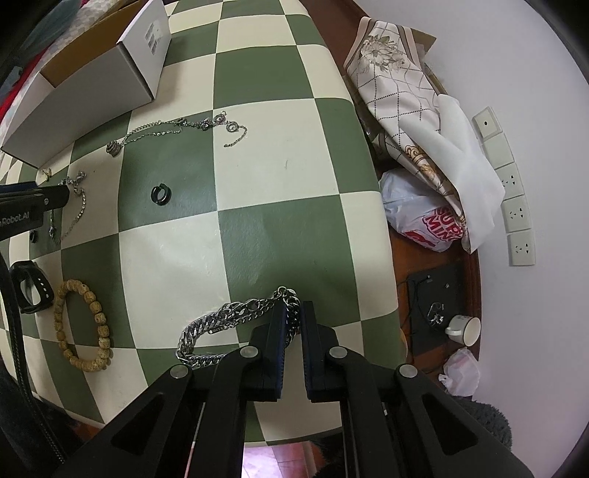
Need depth of the cup at 464,329 from the camera. Tell me briefly.
Answer:
Maybe 49.6 cm.
If I'm looking through this camera, how far away is the spot at 281,227? Tell me briefly.
Answer:
Approximately 13.4 cm.
From the camera, how far is the spot at 332,188? Tell me briefly.
Answer:
The camera is 13.9 cm from the spot at 332,188.
So how far away from us is the spot at 113,225 in this picture? Tell me briefly.
Answer:
Estimated at 12.3 cm.
Quick sanity check: the spot at 242,98 more than 6.3 cm out from the camera? (Y/N)
Answer:
Y
